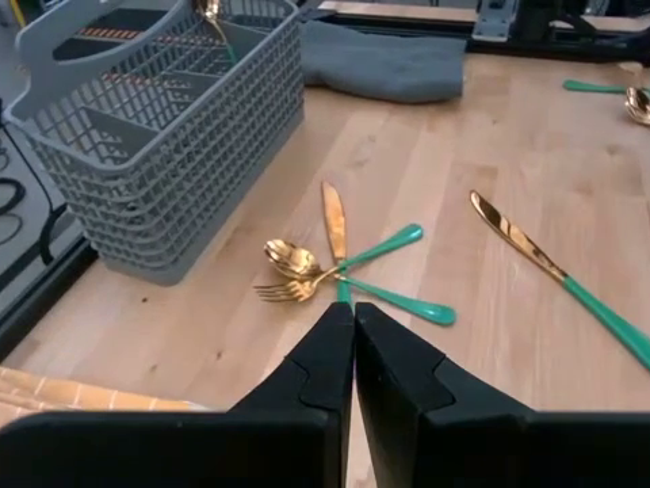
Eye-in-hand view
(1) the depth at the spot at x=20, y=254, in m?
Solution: 1.67 m
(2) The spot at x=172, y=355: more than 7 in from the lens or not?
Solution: yes
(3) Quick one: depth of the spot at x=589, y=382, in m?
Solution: 0.31 m
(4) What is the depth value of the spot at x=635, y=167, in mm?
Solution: 468 mm
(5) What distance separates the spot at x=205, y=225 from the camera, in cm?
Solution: 42 cm
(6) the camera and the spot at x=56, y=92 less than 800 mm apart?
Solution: yes
